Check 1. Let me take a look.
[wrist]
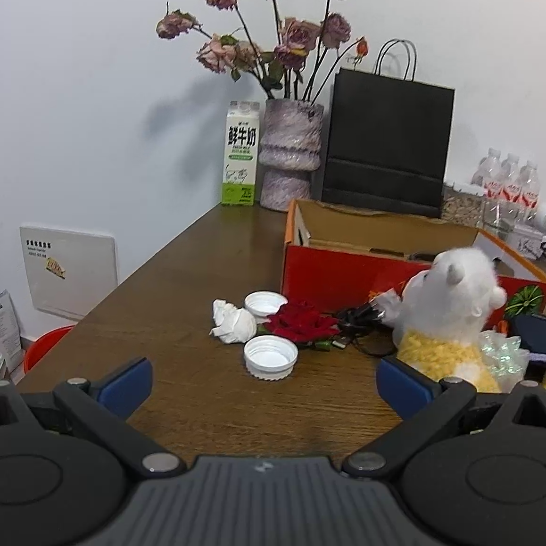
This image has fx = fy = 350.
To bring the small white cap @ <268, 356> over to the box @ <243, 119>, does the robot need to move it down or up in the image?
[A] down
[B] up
B

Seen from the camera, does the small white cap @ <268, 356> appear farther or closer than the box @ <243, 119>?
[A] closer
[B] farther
A

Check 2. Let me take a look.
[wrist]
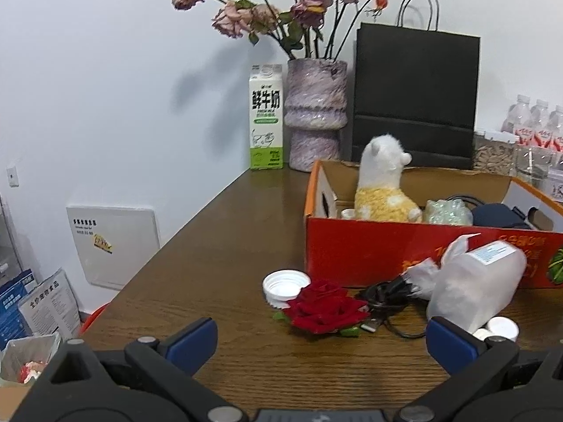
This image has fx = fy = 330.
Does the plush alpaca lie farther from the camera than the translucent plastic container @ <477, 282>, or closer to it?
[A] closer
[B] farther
B

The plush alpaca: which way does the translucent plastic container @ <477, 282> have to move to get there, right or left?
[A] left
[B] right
A

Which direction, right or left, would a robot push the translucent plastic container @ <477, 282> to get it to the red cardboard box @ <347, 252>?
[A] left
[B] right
A

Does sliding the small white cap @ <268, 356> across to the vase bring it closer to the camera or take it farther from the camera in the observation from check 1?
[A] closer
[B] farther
B

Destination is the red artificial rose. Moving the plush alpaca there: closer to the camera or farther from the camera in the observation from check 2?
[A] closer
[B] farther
A

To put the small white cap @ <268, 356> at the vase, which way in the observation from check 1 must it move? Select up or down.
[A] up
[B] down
A

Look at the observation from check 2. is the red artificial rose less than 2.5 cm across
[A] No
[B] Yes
A

